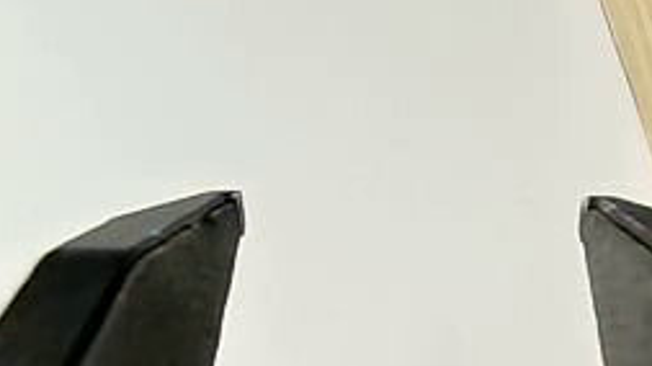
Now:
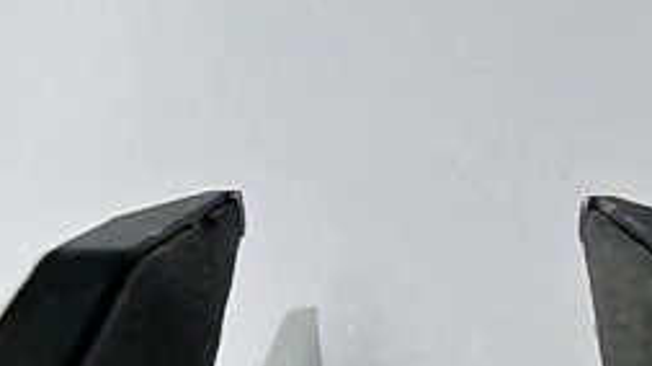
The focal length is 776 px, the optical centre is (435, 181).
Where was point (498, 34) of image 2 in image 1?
hidden
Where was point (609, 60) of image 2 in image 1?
hidden
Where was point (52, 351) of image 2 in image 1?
on the gripper
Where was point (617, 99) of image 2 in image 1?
out of view
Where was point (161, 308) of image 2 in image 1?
on the gripper
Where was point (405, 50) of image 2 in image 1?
out of view
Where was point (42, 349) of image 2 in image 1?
on the gripper
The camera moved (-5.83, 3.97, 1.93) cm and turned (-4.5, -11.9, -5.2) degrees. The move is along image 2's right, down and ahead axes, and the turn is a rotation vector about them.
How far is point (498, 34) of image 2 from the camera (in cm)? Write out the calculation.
Same point in image 1: hidden, so can't triangulate
Depth by eye ≈ 14.3 cm
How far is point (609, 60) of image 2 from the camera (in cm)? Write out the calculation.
Same point in image 1: hidden, so can't triangulate
Depth by eye ≈ 14.0 cm
